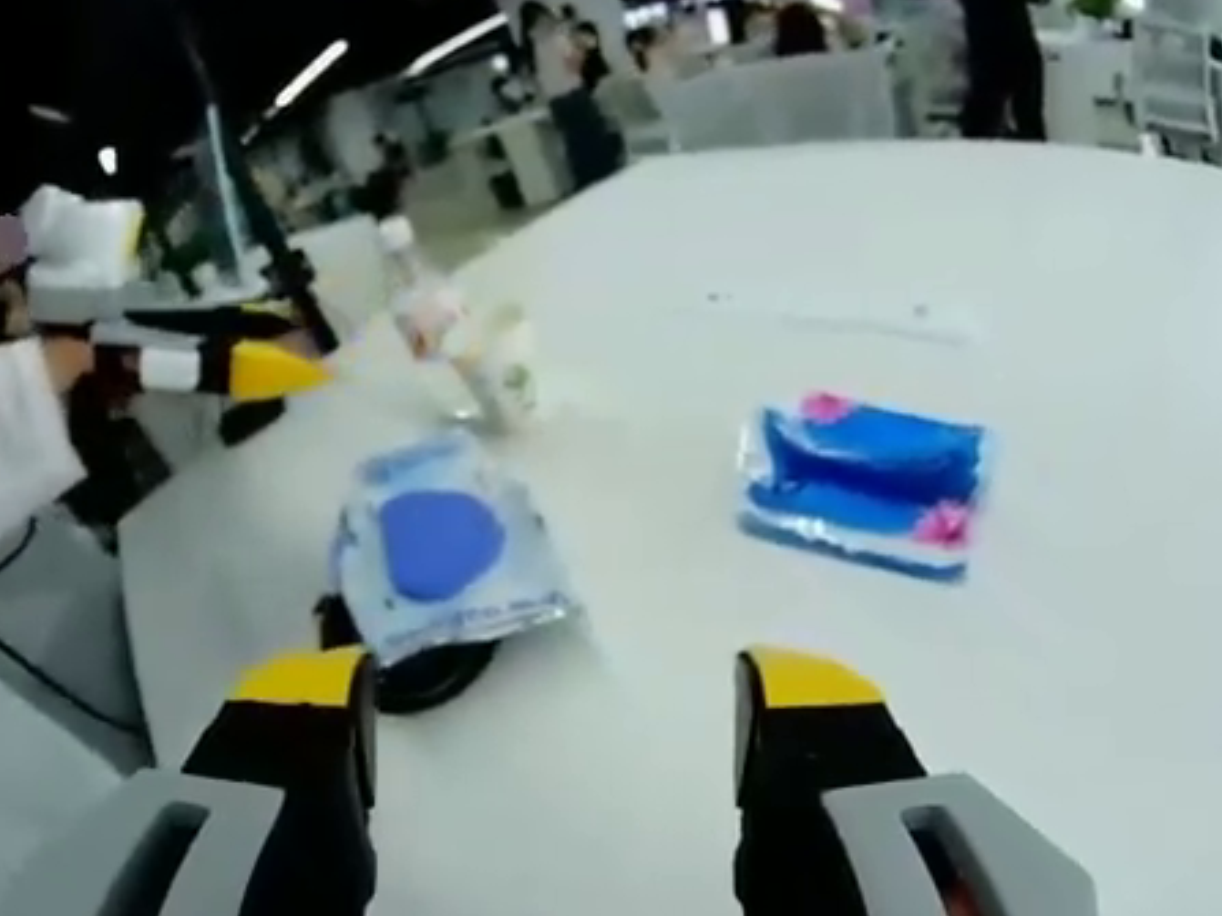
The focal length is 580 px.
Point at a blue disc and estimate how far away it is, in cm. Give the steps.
Position in the image: (444, 537)
Opposite edges: (387, 553), (503, 532)
Size in pixels = √((503 - 387)² + (553 - 532)²) = 118 px
Real size ≈ 7.0 cm
Depth = focal length × real size / size in pixels = 580 × 7.0 / 118 = 34.4 cm
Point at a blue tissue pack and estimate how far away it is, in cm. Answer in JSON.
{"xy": [865, 482], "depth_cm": 26.3}
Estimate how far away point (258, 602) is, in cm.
37.7
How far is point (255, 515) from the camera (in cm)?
49.0
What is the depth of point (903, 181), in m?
0.600
